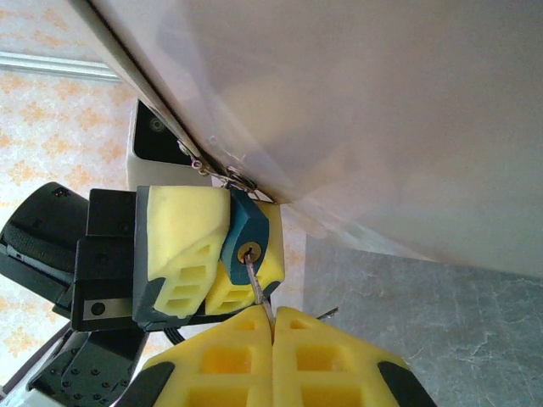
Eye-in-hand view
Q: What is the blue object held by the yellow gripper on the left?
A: It is a padlock.
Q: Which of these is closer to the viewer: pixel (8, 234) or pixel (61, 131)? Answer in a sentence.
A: Comparing pixel (8, 234) with pixel (61, 131), the nearer to the camera is pixel (8, 234).
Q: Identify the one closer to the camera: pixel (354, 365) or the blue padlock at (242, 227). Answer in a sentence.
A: Looking at pixel (354, 365) and the blue padlock at (242, 227), the camera sits closer to pixel (354, 365).
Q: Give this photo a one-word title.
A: Unlocking
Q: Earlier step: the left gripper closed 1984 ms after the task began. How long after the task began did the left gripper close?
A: 1984 ms
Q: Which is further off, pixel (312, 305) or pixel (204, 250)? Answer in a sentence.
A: When pixel (312, 305) and pixel (204, 250) are compared by camera distance, the farther is pixel (312, 305).
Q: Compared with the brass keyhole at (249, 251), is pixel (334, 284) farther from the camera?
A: Yes.
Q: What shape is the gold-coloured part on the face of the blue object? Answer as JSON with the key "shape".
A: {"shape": "round"}
